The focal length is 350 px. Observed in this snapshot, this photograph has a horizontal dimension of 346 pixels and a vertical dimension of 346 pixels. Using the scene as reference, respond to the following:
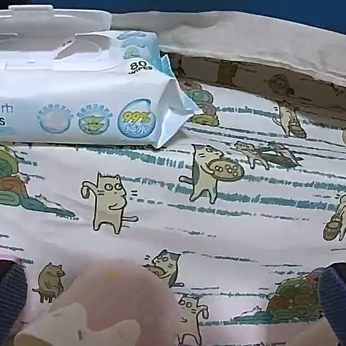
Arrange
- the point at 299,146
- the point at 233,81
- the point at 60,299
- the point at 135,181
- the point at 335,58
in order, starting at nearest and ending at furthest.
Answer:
the point at 60,299 < the point at 135,181 < the point at 335,58 < the point at 299,146 < the point at 233,81

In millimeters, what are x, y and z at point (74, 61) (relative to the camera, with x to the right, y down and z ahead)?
(-63, -72, 209)

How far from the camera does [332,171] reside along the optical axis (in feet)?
0.872

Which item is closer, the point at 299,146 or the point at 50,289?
the point at 50,289

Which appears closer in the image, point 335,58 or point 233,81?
point 335,58

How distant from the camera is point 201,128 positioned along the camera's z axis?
0.292m

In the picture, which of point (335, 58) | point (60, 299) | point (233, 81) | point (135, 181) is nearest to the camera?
point (60, 299)

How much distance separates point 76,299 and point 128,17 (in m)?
0.214

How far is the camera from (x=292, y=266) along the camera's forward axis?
0.303 meters

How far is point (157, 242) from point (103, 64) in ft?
0.454

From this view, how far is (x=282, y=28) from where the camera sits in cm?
27.0

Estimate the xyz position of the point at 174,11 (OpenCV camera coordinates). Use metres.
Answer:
(0.001, -0.132, 0.263)

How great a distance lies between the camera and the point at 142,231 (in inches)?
10.18

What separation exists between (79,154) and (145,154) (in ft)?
0.144

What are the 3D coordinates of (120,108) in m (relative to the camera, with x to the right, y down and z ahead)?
(-0.031, -0.038, 0.204)

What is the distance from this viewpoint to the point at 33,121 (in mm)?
195

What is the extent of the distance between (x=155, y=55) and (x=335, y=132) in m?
0.213

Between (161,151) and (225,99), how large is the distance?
11.9cm

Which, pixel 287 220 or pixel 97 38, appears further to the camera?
pixel 287 220

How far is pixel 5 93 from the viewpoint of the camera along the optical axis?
0.183 m

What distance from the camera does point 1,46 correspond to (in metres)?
0.218

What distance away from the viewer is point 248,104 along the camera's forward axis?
12.98 inches
